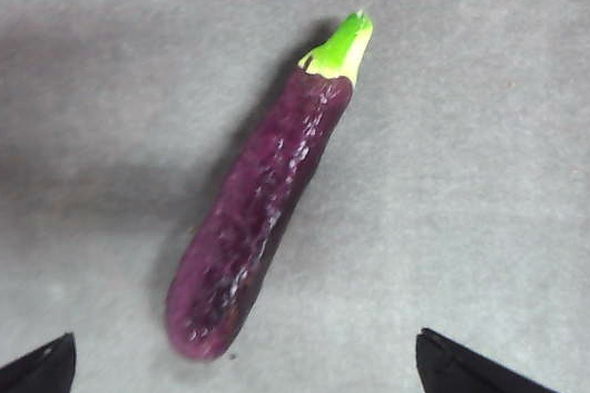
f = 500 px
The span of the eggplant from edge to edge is 34 mm.
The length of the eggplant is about 161 mm.
